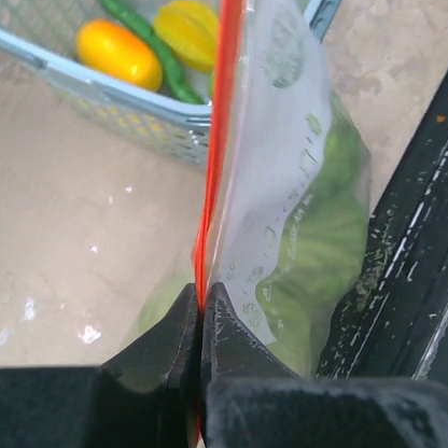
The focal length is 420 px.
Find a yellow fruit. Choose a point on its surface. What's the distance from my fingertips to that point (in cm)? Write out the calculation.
Where the fingertips would meet: pixel (205, 290), depth ≈ 14.8 cm
Yellow fruit: pixel (109, 49), depth ≈ 41.3 cm
Ahead = object depth - fingertip depth = 41.3 - 14.8 = 26.5 cm
Right of the fingertips ≈ -11.0 cm
Down from the fingertips ≈ -19.5 cm
Distance = sqrt(ahead^2 + right^2 + down^2) = sqrt(26.5^2 + (-11.0)^2 + (-19.5)^2) = 34.7 cm
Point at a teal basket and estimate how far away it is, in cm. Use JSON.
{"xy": [23, 5], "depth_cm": 38.4}
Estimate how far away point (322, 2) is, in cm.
28.0
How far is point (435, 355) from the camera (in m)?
0.367
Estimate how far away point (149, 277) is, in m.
0.416
